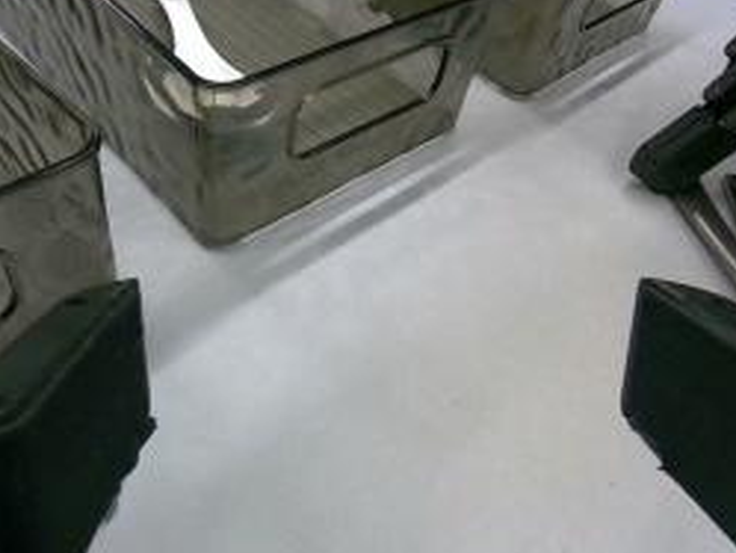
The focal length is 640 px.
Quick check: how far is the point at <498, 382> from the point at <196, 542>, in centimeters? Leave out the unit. 11
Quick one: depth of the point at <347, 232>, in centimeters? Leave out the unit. 27
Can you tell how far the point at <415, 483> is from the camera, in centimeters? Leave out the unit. 20
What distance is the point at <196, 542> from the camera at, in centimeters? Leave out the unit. 18
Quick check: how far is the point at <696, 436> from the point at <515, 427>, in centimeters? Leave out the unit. 14
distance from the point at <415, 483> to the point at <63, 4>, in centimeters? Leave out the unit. 22
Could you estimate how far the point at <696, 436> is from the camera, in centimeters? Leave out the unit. 9
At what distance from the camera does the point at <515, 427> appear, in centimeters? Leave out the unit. 22
